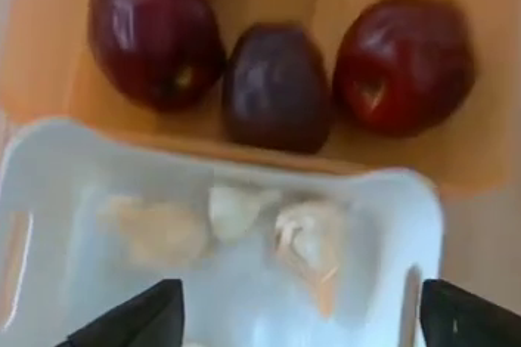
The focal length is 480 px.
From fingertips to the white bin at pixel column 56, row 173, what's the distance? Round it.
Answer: 17 centimetres
